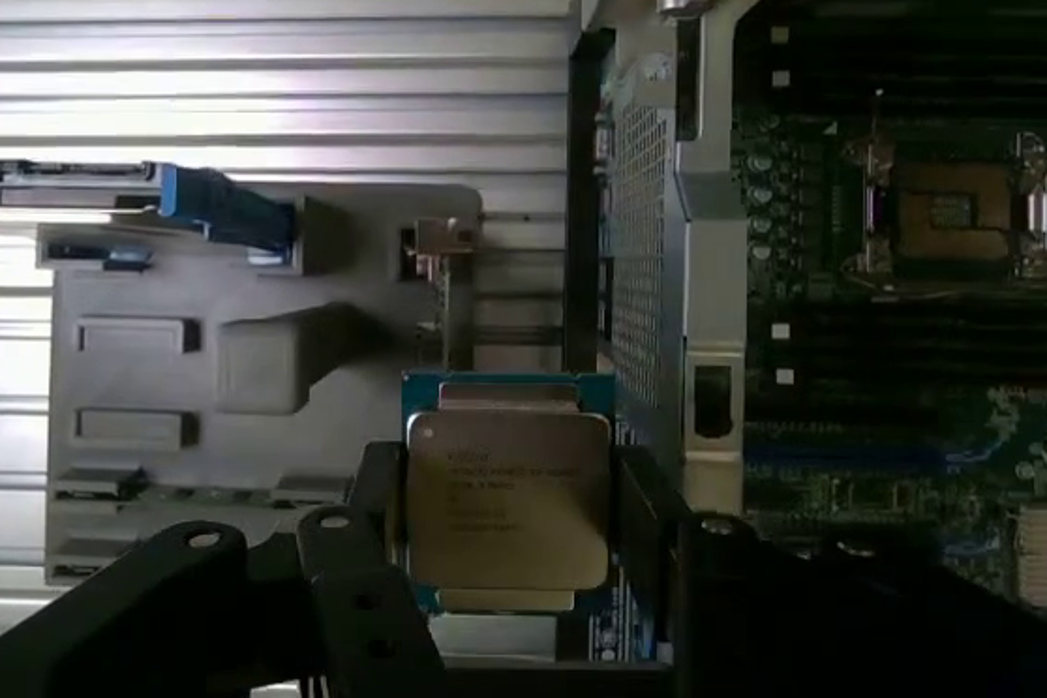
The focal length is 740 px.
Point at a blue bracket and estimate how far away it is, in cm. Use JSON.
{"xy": [203, 197], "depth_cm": 22.9}
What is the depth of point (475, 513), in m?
0.139
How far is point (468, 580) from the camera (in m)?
0.138
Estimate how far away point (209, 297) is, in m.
0.375
